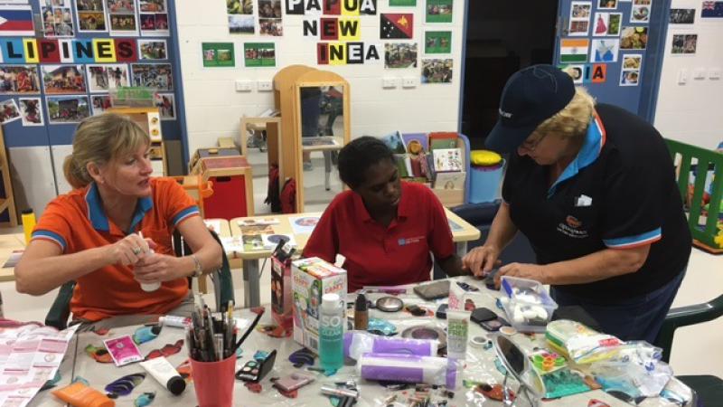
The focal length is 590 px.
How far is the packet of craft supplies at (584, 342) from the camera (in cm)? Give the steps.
Opposite edges: (546, 326), (616, 354)
Real span ≈ 18.2 cm
Span in pixels = √((616 - 546)² + (354 - 326)²) = 75 px
Depth = focal length × real span / span in pixels = 590 × 18.2 / 75 = 143.2 cm
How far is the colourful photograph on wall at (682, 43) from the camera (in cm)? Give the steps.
Opposite edges: (671, 44), (696, 44)
Real span ≈ 23.2 cm
Span in pixels = 696 - 671 = 25 px
Depth = focal length × real span / span in pixels = 590 × 23.2 / 25 = 547.5 cm
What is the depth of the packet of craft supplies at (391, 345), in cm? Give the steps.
Opposite edges: (344, 344), (438, 344)
Real span ≈ 22.7 cm
Span in pixels = 438 - 344 = 94 px
Depth = focal length × real span / span in pixels = 590 × 22.7 / 94 = 142.5 cm
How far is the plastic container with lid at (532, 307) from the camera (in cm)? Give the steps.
Opposite edges: (500, 302), (556, 303)
Real span ≈ 15.1 cm
Span in pixels = √((556 - 500)² + (303 - 302)²) = 56 px
Depth = focal length × real span / span in pixels = 590 × 15.1 / 56 = 159.1 cm
